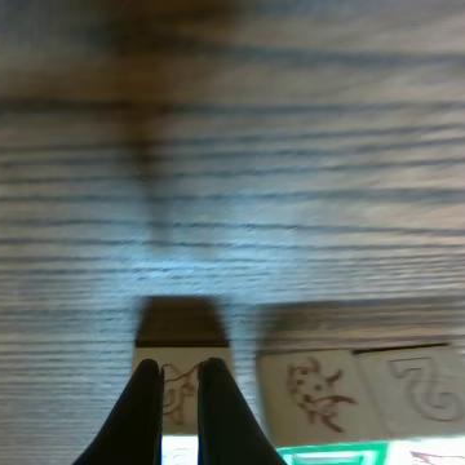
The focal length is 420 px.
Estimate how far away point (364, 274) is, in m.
0.113
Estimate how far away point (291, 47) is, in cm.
8.3
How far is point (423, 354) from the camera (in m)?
0.125
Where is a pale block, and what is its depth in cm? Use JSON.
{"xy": [320, 412], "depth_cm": 11.1}
